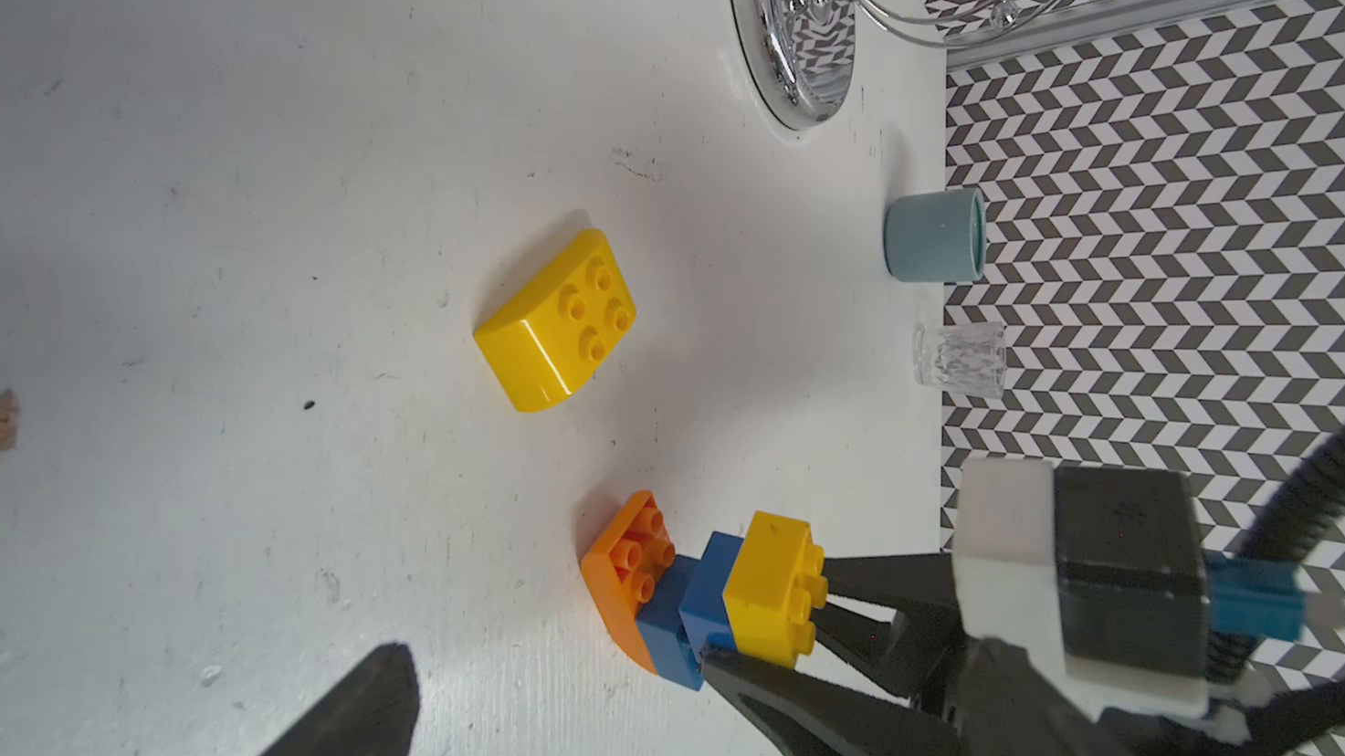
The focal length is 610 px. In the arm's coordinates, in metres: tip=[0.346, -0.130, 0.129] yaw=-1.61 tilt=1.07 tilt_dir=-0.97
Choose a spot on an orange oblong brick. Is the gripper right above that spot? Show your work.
Orange oblong brick: pixel (627, 558)
Spot straight below the gripper: (297, 535)
Gap right in the image ~ 0.115 m
Gap up in the image ~ -0.031 m
Image right, in the arm's axes = (cos(yaw), sin(yaw)) = (cos(-1.61), sin(-1.61)) = (-0.039, -0.999)
Image up, in the arm's axes = (-sin(yaw), cos(yaw)) = (0.999, -0.039)
Move = gap right * image right + gap up * image up = 0.115 * (-0.039, -0.999) + (-0.031) * (0.999, -0.039) = (-0.035, -0.114) m
Goal = tip + move = (0.346, -0.130) + (-0.035, -0.114) = (0.311, -0.244) m
Distance to move = sqrt((-0.035)**2 + (-0.114)**2) = 0.119 m
Lined up (within 0.02 m)? 0.119 >= 0.02, so no
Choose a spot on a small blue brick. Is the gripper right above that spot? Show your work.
Small blue brick: pixel (700, 607)
Spot straight below the gripper: (297, 535)
Gap right in the image ~ 0.117 m
Gap up in the image ~ -0.041 m
Image right, in the arm's axes = (cos(yaw), sin(yaw)) = (cos(-1.61), sin(-1.61)) = (-0.039, -0.999)
Image up, in the arm's axes = (-sin(yaw), cos(yaw)) = (0.999, -0.039)
Move = gap right * image right + gap up * image up = 0.117 * (-0.039, -0.999) + (-0.041) * (0.999, -0.039) = (-0.046, -0.115) m
Goal = tip + move = (0.346, -0.130) + (-0.046, -0.115) = (0.300, -0.245) m
Distance to move = sqrt((-0.046)**2 + (-0.115)**2) = 0.124 m
Lined up (within 0.02 m)? 0.124 >= 0.02, so no
